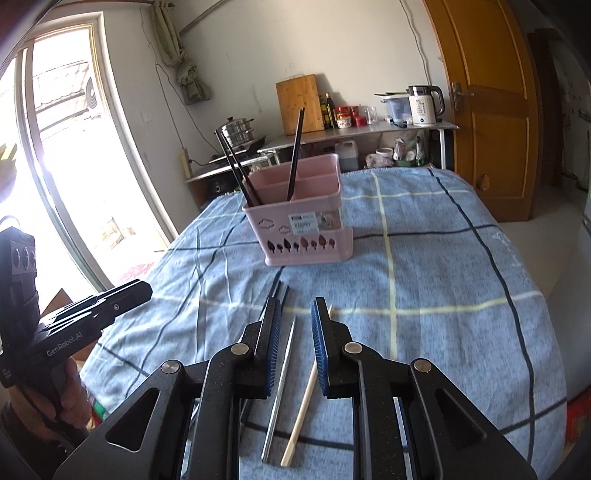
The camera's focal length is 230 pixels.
how far apart point (361,86) and point (429,272)
In mm, please.
Approximately 1564 millimetres.
Camera-wise, point (289,365) or point (354,120), which is closer?
Point (289,365) is in front.
Point (252,205) vs point (439,320): how much deeper into the scene is the first in mm?
I'd say 143 millimetres.
Point (409,91) or point (361,86): which one is farther away from the camera?
The farther one is point (361,86).
